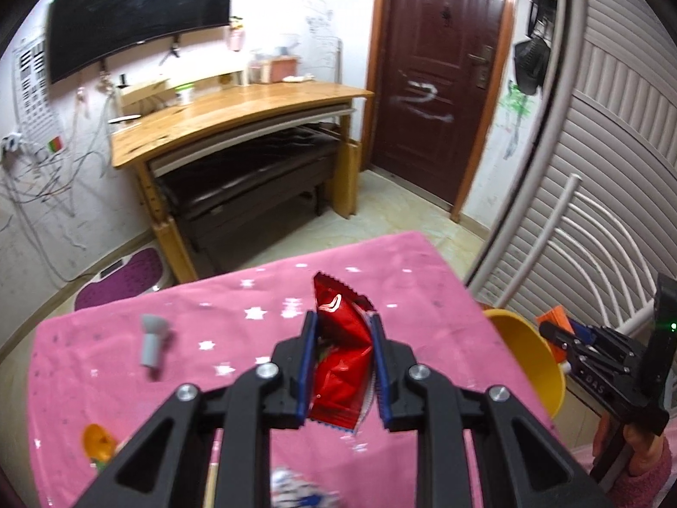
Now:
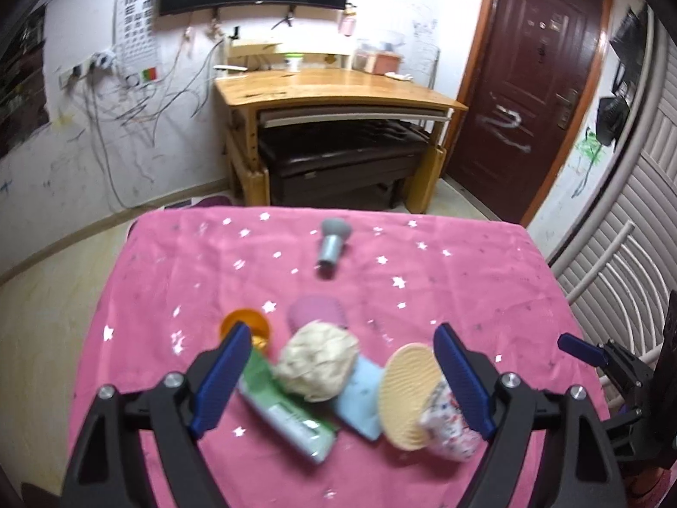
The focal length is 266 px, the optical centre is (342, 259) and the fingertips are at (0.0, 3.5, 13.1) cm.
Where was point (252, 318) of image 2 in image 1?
[97, 432]
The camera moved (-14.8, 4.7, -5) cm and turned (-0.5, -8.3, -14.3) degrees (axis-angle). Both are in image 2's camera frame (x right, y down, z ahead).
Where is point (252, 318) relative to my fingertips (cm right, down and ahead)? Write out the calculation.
In image 1: (97, 432)
Lens distortion: too large to triangulate
Depth by eye ~ 19.6 cm
Right of the camera ~ -7.0 cm
Down from the camera ~ 4.6 cm
From the fingertips = (right, down, depth) - fingertips = (-7.0, 4.6, 19.6) - (0.0, 3.5, 13.1) = (-7.0, 1.1, 6.5) cm
Between the fingers? no
